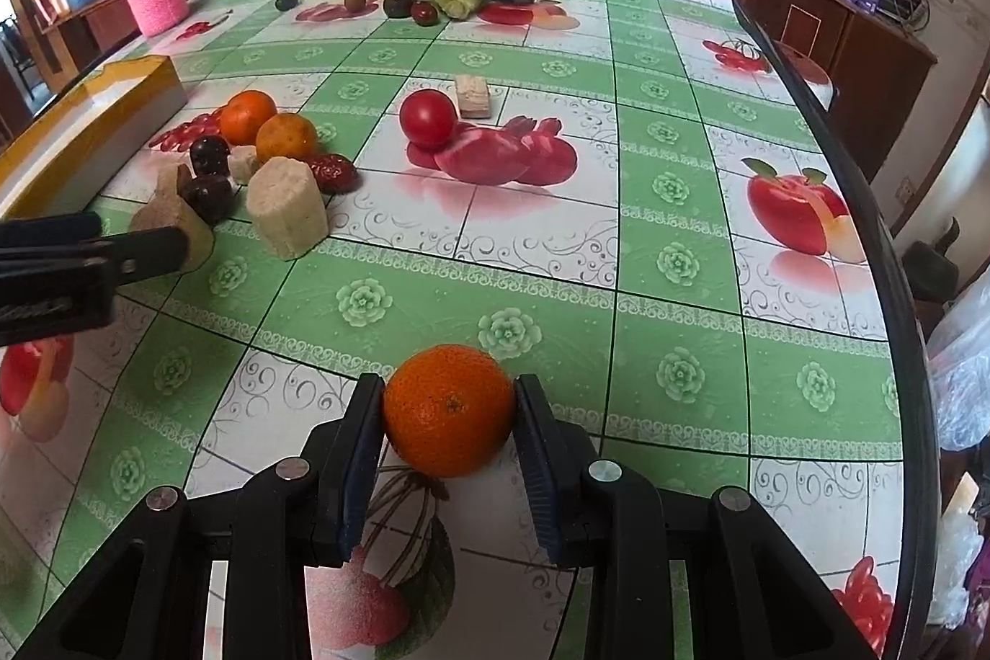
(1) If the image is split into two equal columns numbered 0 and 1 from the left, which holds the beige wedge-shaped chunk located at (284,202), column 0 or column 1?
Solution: column 0
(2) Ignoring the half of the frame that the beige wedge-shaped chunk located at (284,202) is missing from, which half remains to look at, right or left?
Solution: left
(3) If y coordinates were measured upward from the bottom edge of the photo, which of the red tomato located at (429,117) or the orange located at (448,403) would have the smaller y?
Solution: the orange
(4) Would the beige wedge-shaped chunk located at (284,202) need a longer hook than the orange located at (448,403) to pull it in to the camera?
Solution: yes
